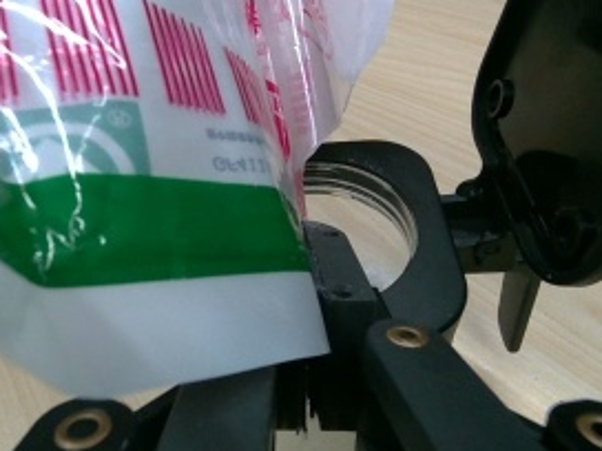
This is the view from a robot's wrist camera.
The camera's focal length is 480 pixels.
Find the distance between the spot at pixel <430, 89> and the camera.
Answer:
0.329 metres
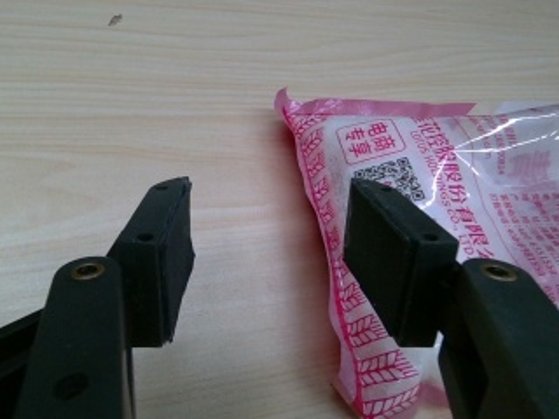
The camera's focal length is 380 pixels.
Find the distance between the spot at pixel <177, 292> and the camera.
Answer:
0.087 metres
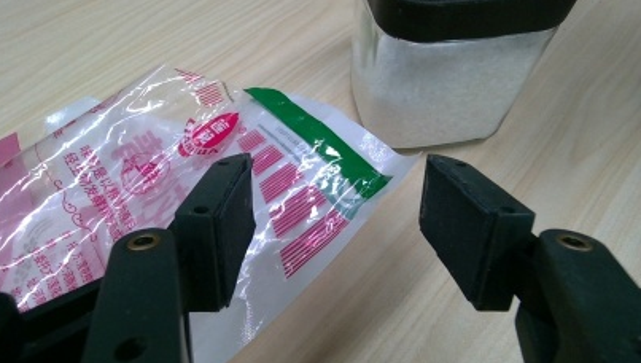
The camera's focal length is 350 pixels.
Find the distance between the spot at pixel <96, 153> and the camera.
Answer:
0.136 metres
